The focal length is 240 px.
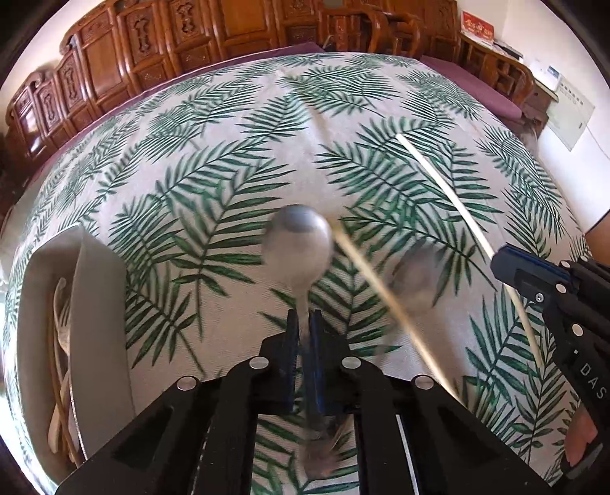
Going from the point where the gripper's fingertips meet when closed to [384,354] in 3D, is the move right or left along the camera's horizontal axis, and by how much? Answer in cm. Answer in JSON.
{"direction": "right", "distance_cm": 4.5}

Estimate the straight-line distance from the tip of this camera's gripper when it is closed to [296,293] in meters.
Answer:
0.017

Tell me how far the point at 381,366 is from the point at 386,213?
0.343 ft

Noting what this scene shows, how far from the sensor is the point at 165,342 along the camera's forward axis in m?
0.126

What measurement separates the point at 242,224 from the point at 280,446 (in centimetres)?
14.6

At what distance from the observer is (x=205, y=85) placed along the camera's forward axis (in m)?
0.301

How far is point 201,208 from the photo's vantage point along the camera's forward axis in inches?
6.65

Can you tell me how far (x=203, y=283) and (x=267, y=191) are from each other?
8.3 centimetres

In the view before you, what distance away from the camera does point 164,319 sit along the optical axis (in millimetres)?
132

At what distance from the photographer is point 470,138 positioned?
210 millimetres

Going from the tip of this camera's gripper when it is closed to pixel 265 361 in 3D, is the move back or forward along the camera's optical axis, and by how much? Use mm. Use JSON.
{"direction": "back", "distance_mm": 52}

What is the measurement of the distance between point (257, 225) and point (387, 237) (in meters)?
0.090

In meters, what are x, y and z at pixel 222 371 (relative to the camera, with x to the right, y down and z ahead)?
(-0.047, 0.064, 0.118)

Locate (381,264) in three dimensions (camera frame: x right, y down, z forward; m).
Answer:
(0.049, 0.003, 0.143)

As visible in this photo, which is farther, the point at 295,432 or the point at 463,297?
the point at 463,297

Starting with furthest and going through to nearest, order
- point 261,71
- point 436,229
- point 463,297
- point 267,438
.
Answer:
point 261,71 > point 436,229 > point 463,297 > point 267,438

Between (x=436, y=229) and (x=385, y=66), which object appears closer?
(x=436, y=229)

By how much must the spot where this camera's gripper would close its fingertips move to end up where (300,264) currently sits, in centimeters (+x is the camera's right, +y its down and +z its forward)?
(-0.3, -3.1, 1.1)

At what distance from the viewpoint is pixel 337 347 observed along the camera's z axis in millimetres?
91

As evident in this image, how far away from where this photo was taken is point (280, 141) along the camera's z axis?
7.94 inches

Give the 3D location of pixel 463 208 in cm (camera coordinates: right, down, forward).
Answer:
(13.3, -4.3, 16.1)

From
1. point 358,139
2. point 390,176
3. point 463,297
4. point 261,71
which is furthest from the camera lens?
point 261,71

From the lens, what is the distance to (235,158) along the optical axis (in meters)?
0.194

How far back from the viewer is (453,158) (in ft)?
0.620

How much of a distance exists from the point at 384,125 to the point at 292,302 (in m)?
0.207

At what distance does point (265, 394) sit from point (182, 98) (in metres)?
0.432
